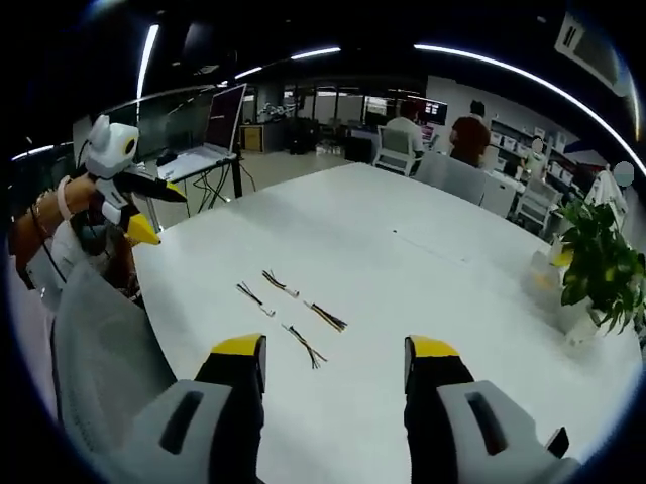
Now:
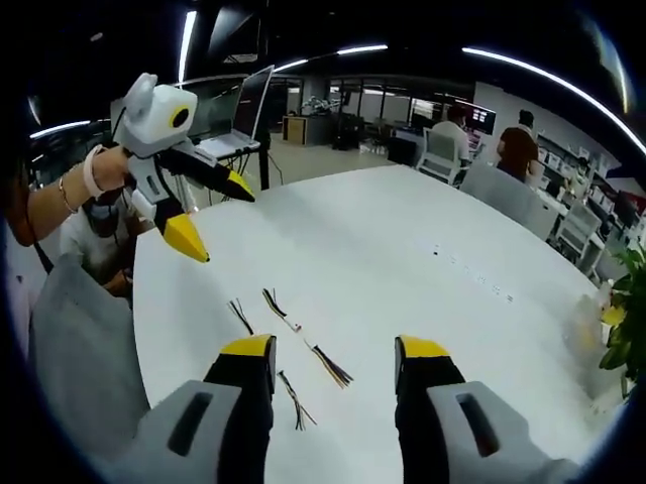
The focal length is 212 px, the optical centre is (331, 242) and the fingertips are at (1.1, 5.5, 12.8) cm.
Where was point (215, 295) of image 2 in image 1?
[223, 282]
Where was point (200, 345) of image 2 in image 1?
[219, 321]
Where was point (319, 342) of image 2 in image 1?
[315, 302]
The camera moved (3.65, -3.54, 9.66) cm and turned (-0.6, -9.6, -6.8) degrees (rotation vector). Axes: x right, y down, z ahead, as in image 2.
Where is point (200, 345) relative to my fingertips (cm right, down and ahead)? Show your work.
Match in image 1: (219, 321)
Lens distortion: too large to triangulate
Depth ≈ 22.7 cm
Right of the camera ≈ -18.2 cm
Down from the camera ≈ 14.3 cm
Offset = (right, down, depth) − fingertips = (-18.2, 14.3, 22.7) − (1.1, 5.5, 12.8) = (-19.3, 8.8, 9.9) cm
Would closing now pinch that exact spot? no
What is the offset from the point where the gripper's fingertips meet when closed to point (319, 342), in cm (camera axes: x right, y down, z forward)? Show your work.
Match in image 1: (315, 302)
Lens distortion: too large to triangulate
Depth ≈ 26.0 cm
Right of the camera ≈ -1.6 cm
Down from the camera ≈ 13.3 cm
Offset = (right, down, depth) − fingertips = (-1.6, 13.3, 26.0) − (1.1, 5.5, 12.8) = (-2.7, 7.8, 13.2) cm
Would closing now pinch that exact spot? no
